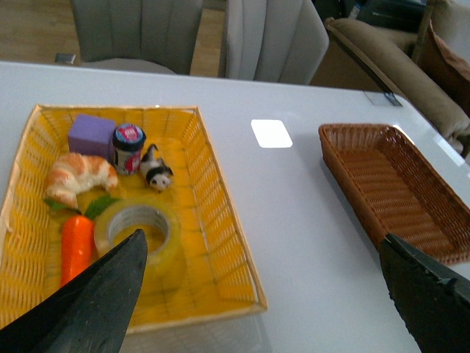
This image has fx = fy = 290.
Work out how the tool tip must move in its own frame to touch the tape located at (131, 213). left 0.153 metres / down 0.176 metres / forward 0.255 metres
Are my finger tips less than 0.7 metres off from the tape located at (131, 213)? yep
